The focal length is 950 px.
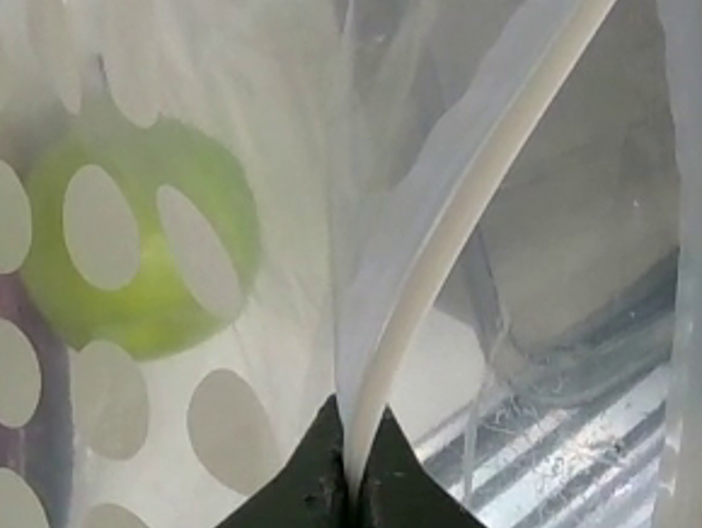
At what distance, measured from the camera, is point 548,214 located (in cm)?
43.2

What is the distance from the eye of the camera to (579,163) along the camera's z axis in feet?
1.44

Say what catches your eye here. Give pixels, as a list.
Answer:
- zipper (490,161)

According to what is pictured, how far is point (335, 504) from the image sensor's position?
100mm

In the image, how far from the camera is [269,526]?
0.09m

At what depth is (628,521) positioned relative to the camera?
0.47 m

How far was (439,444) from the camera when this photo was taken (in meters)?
0.41
